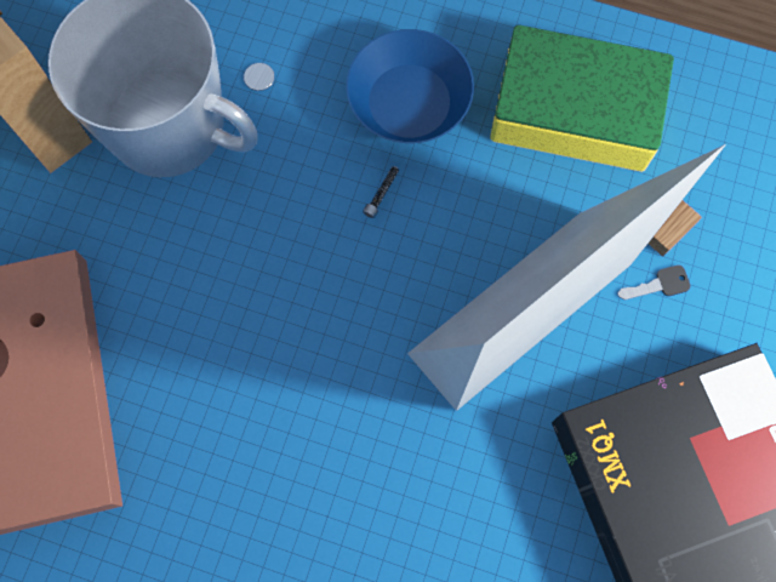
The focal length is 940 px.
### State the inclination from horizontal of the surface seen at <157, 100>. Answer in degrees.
0 deg.

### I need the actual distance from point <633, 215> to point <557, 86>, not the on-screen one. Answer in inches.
7 in.

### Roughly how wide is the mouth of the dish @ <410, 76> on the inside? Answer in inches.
3 in.

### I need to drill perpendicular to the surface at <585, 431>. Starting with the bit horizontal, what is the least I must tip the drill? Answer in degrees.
90 deg.

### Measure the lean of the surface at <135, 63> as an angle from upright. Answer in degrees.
7 deg.

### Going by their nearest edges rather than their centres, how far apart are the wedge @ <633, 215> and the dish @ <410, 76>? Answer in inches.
4 in.

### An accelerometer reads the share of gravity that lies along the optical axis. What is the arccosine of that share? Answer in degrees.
17 deg.

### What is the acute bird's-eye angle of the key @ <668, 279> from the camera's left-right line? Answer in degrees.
15 deg.

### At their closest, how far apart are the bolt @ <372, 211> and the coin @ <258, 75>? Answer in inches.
4 in.

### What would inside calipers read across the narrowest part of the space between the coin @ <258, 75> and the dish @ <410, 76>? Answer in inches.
2 in.

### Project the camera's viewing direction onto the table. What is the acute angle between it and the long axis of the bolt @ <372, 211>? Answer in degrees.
29 deg.

